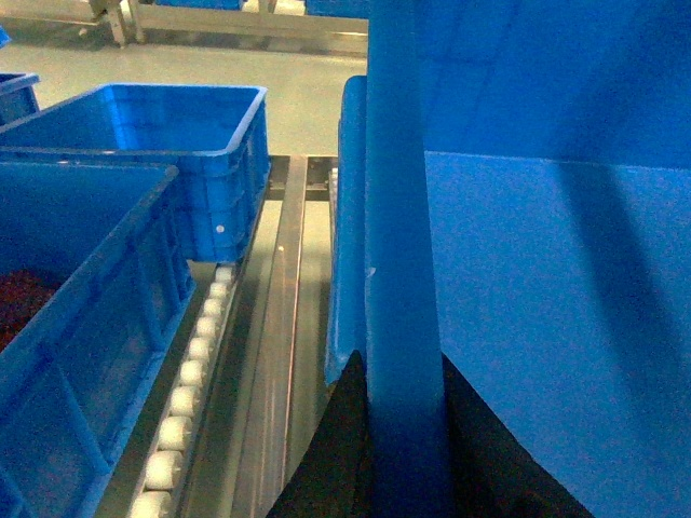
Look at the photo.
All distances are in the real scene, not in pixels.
Q1. The spot at pixel (366, 350) to the spot at pixel (284, 294), how far?
A1. 456 mm

Q2. The spot at pixel (349, 322) to the blue box at (77, 281), how far?
A2. 273 mm

Q3. The spot at pixel (168, 220) to the spot at pixel (597, 502), how far?
A3. 440 mm

Q4. The spot at pixel (362, 452) to the spot at pixel (141, 378), how far?
A4. 387 mm

Q5. At what distance from the camera does the blue box at (77, 281) appear?
A5. 296 mm

Q6. Check whether the distance from the camera to the spot at pixel (362, 452) exceeds 200 mm.
A6. Nope

